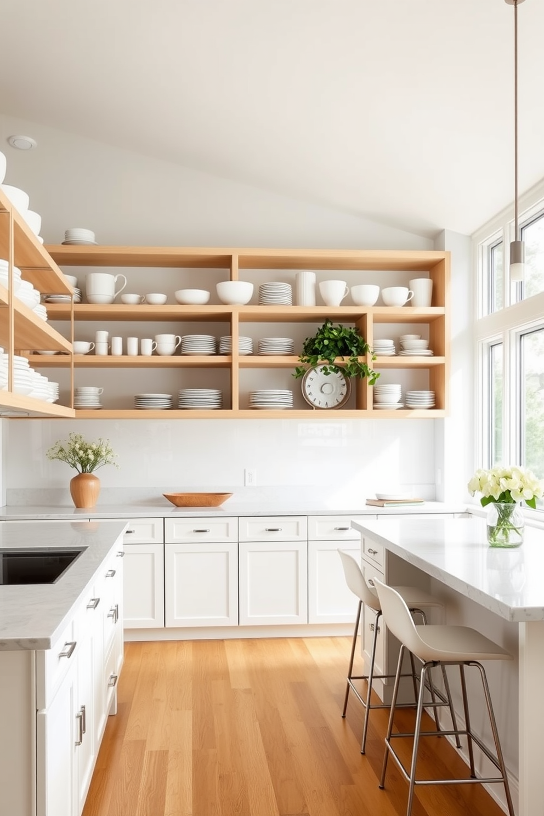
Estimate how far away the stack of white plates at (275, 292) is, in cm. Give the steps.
Edge pixels: (258, 293), (292, 293)
Physical span ≈ 23.3 cm
Span in the image = 292 − 258 = 34 px
Focal length ≈ 700 px
Depth = focal length × physical span ÷ span in the image = 700 × 23.3 ÷ 34 = 479.7 cm
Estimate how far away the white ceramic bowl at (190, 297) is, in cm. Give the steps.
Edge pixels: (174, 296), (210, 297)
Physical span ≈ 23.8 cm
Span in the image = √((210 − 174)² + (297 − 296)²) = 36 px
Depth = focal length × physical span ÷ span in the image = 700 × 23.8 ÷ 36 = 462.8 cm
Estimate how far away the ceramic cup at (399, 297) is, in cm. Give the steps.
Edge pixels: (381, 294), (413, 294)
Physical span ≈ 22.6 cm
Span in the image = 413 − 381 = 32 px
Depth = focal length × physical span ÷ span in the image = 700 × 22.6 ÷ 32 = 494.4 cm
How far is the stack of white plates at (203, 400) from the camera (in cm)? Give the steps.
Edge pixels: (177, 399), (222, 399)
Physical span ≈ 29.9 cm
Span in the image = 222 − 177 = 45 px
Depth = focal length × physical span ÷ span in the image = 700 × 29.9 ÷ 45 = 465.1 cm
